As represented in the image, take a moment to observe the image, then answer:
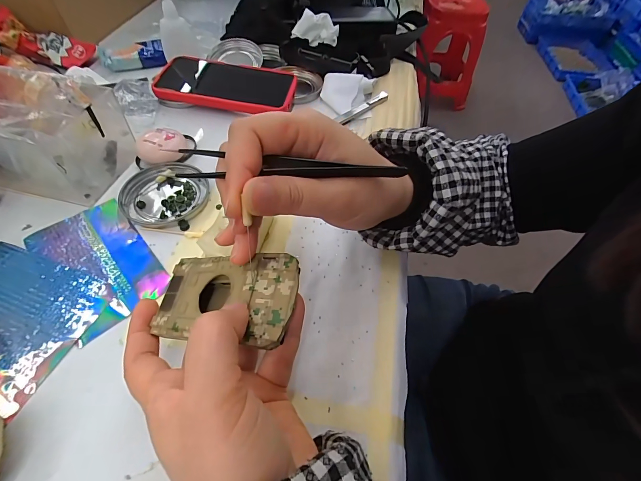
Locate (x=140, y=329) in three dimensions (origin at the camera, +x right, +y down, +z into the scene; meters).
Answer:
(-0.108, 0.053, 0.187)

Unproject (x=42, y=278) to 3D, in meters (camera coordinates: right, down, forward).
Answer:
(-0.221, 0.031, 0.248)

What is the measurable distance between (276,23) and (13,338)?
50.6cm

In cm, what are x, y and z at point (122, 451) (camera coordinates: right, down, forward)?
(-11.8, 12.6, 18.7)

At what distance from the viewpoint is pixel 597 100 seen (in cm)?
184.4

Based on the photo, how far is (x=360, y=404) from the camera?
206 mm

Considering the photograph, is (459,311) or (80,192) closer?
(80,192)

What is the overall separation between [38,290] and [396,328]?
0.913 feet

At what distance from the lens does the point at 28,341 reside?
0.723 ft

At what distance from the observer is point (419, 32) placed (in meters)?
0.505

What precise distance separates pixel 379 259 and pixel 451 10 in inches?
73.01

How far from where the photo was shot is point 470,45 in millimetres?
1731

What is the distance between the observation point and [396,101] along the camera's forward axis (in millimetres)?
418

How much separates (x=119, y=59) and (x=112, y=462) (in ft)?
1.546

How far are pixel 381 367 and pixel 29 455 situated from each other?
0.721ft

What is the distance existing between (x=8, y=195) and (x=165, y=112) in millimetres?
183

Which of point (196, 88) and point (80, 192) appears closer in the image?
point (80, 192)

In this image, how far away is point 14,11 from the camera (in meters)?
0.413

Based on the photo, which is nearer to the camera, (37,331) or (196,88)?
(37,331)

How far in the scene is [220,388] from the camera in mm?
114

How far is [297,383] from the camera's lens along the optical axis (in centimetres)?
21.1

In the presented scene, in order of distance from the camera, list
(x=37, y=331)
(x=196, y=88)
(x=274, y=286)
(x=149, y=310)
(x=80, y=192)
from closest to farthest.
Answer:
1. (x=274, y=286)
2. (x=149, y=310)
3. (x=37, y=331)
4. (x=80, y=192)
5. (x=196, y=88)

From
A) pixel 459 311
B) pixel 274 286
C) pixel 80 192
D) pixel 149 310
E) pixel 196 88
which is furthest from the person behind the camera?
pixel 196 88
